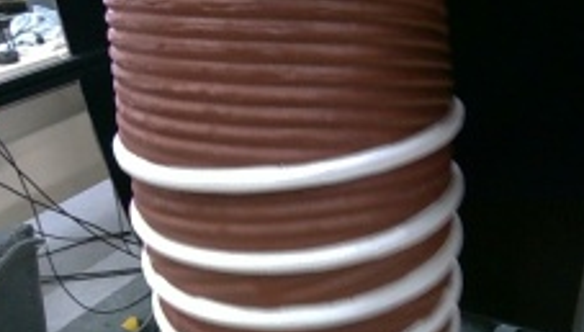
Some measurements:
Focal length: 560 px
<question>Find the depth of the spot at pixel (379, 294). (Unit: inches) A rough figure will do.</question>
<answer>It's about 5 inches away.</answer>
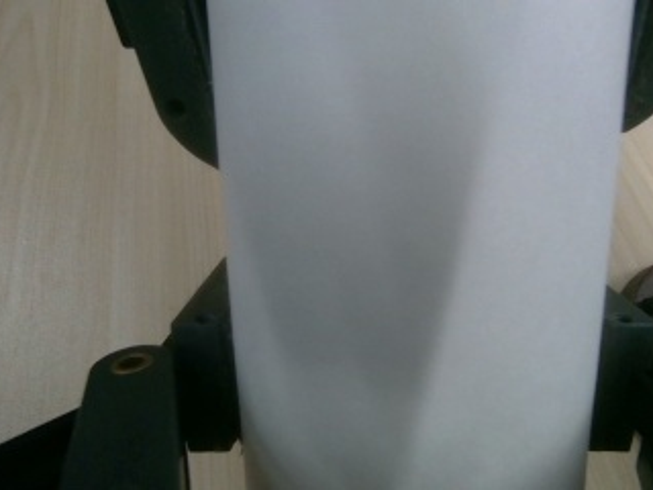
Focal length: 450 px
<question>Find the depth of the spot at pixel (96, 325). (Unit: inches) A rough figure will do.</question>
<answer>It's about 7 inches away.</answer>
